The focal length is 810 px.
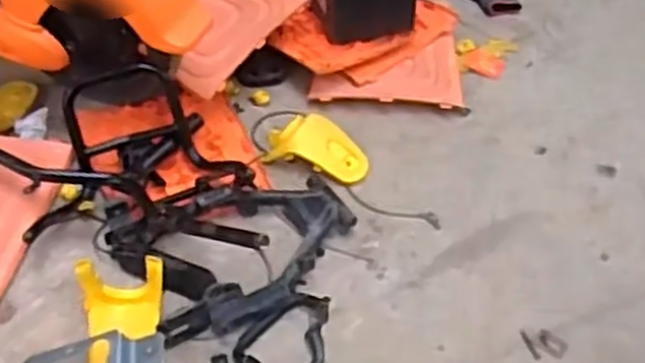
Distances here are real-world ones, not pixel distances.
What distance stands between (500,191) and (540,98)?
0.23 meters

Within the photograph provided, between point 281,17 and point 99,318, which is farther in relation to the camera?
point 281,17

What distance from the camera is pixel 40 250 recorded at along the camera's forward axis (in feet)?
3.87

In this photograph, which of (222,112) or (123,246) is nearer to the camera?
(123,246)

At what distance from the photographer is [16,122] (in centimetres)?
138.1

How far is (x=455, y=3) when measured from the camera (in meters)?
1.63

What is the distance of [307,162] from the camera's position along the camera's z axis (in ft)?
4.26

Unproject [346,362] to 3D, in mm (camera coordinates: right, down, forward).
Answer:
(31, 239, 1082)

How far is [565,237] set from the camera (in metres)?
1.23

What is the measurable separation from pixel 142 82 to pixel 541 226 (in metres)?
0.68

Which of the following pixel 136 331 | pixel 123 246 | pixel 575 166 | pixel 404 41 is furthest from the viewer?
pixel 404 41

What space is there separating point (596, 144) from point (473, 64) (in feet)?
0.90

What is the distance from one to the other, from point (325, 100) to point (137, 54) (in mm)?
333

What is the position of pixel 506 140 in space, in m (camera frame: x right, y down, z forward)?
(0.309, -0.069, 1.368)

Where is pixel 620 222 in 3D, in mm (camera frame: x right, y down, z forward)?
(454, 62, 1244)

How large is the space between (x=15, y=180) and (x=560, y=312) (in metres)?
0.83

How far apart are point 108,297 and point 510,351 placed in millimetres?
549

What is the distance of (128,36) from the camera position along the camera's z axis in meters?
1.27

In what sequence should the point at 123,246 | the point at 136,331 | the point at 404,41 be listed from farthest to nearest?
the point at 404,41
the point at 123,246
the point at 136,331

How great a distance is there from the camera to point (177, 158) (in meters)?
1.32

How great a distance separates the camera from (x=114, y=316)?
3.646 ft

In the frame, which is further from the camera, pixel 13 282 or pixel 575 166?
pixel 575 166

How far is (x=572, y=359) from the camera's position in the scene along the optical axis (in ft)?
3.56
